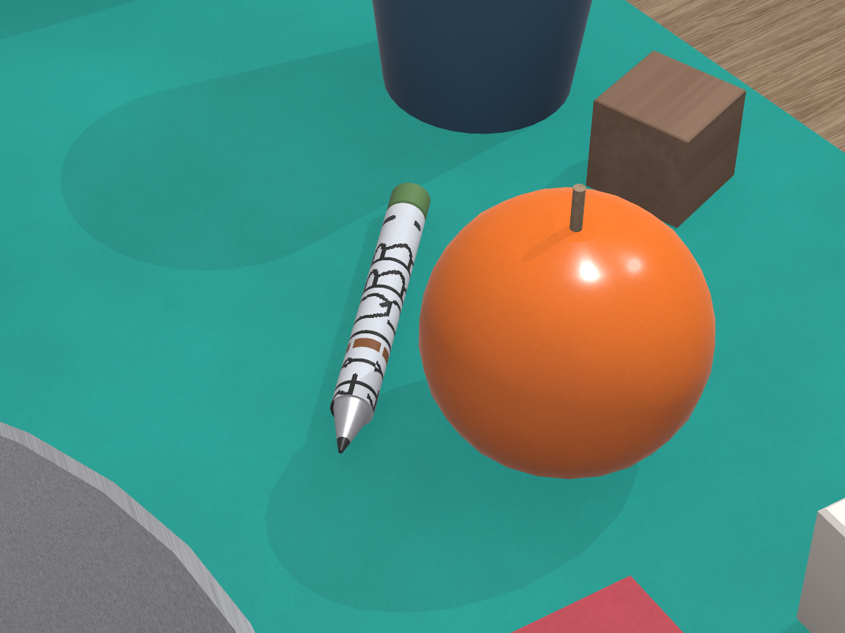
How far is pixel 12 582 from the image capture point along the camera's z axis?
43.4 centimetres

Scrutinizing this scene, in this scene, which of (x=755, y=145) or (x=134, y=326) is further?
(x=755, y=145)

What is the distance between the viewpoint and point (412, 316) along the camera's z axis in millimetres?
527

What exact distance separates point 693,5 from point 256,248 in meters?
1.727

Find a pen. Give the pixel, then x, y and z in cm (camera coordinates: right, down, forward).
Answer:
[379, 312], at (-0.9, -0.1, 51.4)

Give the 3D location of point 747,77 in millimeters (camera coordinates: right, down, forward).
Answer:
(295, -217, 2137)

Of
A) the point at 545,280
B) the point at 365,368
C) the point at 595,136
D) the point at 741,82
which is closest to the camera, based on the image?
the point at 545,280

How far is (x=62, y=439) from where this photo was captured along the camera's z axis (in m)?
0.495

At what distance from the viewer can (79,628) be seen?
16.77 inches

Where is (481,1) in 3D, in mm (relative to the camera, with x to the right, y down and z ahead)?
(14, -73, 546)

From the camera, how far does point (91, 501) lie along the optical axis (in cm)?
42.4

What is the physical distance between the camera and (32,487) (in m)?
0.430

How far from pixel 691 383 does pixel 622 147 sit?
0.098 metres

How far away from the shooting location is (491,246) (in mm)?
465

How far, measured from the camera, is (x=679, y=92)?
0.550 metres

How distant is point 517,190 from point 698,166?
0.044 m

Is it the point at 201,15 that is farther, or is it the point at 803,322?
the point at 201,15

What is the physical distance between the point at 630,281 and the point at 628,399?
23 millimetres
